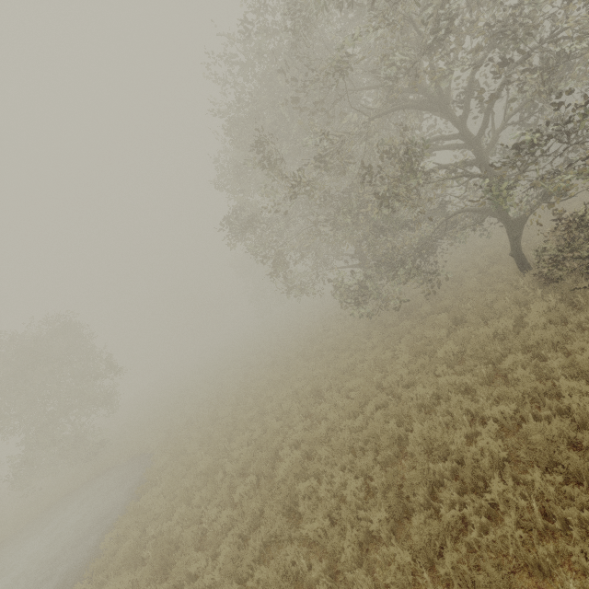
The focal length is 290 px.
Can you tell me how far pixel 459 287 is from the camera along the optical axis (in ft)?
47.4

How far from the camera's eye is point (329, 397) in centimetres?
1162

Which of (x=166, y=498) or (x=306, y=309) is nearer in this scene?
(x=166, y=498)

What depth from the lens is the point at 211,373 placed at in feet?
101

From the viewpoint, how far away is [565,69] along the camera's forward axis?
1066 cm

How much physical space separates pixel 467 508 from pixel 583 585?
5.45 feet

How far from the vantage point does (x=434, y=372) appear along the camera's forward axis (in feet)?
31.4

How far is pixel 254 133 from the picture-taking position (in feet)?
55.3

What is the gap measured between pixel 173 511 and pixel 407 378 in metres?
9.07

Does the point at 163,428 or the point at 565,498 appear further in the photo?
the point at 163,428

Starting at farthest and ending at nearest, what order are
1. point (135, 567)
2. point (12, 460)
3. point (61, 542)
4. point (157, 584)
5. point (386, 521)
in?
point (12, 460)
point (61, 542)
point (135, 567)
point (157, 584)
point (386, 521)

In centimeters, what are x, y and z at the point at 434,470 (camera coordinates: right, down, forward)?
(292, 367, 612)

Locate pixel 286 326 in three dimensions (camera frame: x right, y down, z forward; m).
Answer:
(-0.92, 3.74, 34.72)

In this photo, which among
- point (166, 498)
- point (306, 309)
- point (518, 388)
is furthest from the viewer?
point (306, 309)

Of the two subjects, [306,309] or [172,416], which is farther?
[306,309]

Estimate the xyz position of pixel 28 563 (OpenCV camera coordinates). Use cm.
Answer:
(-1168, 1184, 1295)

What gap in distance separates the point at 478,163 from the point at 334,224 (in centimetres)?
620

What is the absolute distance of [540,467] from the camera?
532cm

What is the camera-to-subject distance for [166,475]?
42.5 ft

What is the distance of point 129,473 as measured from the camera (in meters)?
16.8

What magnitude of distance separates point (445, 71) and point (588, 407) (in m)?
9.11

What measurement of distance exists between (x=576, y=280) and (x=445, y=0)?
9497 mm
